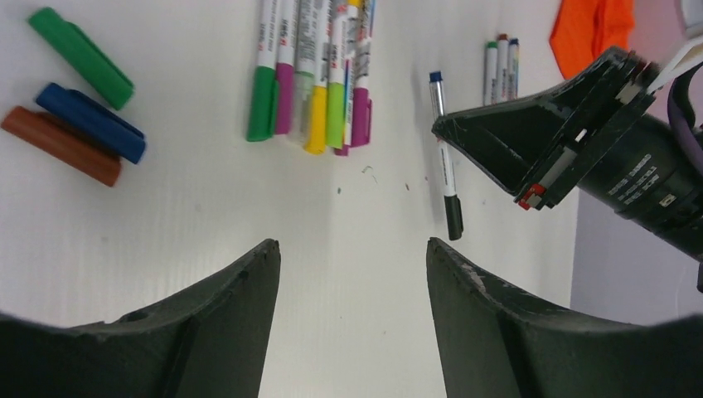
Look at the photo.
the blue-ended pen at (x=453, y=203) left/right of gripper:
right
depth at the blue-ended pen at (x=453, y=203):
30 cm
